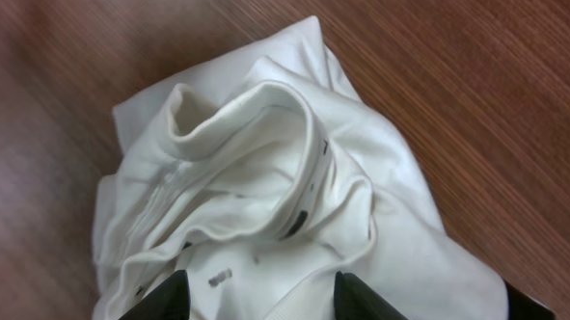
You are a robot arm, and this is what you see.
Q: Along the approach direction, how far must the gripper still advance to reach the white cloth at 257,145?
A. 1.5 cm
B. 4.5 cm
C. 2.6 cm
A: C
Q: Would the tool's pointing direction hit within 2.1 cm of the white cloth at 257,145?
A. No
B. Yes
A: A
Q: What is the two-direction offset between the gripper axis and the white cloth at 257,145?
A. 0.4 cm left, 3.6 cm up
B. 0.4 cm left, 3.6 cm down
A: A
